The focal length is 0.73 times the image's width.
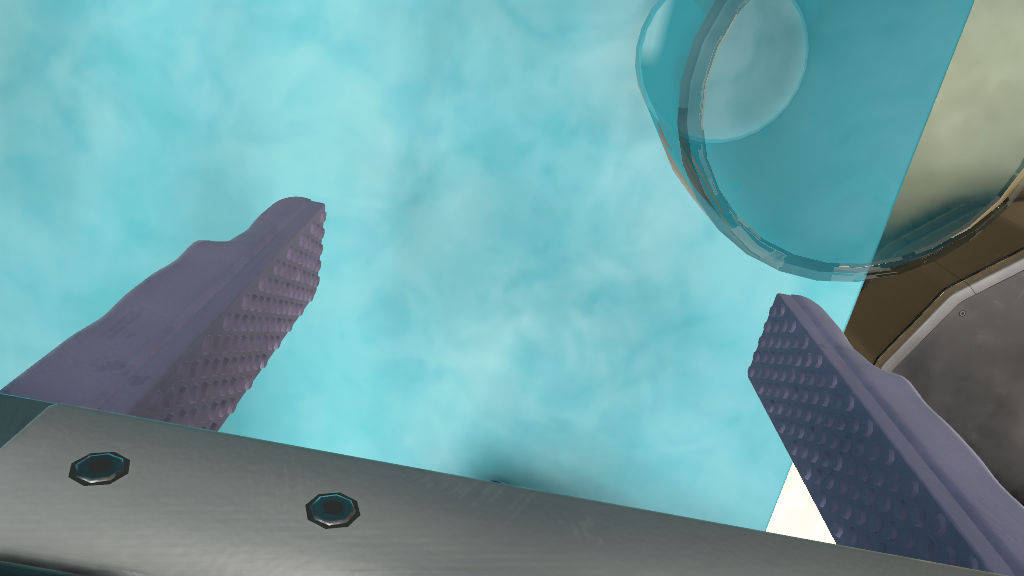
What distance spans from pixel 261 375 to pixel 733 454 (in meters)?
0.23

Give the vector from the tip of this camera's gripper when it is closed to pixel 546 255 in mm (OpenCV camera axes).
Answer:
(7, -16, 148)

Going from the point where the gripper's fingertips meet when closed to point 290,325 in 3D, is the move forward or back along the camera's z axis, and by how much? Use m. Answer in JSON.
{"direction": "back", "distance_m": 0.022}

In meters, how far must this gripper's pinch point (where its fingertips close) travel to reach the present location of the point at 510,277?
0.15

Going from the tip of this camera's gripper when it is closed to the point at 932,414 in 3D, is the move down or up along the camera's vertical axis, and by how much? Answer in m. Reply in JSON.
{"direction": "down", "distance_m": 0.022}

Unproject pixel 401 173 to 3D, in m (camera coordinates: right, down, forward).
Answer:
(-0.048, -0.050, 0.326)

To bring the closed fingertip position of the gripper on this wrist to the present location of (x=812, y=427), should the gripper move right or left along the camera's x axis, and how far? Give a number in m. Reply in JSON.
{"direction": "right", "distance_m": 0.053}

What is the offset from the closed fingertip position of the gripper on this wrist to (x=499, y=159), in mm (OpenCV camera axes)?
(-13, -56, 135)

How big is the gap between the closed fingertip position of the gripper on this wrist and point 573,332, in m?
0.16

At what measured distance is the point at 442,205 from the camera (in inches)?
12.96

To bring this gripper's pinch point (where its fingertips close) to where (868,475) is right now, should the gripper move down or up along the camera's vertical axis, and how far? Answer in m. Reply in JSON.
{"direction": "down", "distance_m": 0.031}

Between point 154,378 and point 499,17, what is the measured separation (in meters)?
0.24

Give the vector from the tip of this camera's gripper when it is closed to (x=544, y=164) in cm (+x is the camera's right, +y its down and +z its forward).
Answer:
(0.6, -5.4, 13.4)

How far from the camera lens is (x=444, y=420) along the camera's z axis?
367 millimetres

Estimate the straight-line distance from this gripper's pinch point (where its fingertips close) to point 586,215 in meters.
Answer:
0.15

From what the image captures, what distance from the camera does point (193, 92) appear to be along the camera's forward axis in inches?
12.59

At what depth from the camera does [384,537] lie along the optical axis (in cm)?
6.5

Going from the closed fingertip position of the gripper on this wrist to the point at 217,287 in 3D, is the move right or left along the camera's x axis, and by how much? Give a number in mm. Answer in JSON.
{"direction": "left", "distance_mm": 57}

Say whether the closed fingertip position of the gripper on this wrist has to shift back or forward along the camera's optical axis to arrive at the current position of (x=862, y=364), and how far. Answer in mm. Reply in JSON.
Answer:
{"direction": "back", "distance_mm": 37}
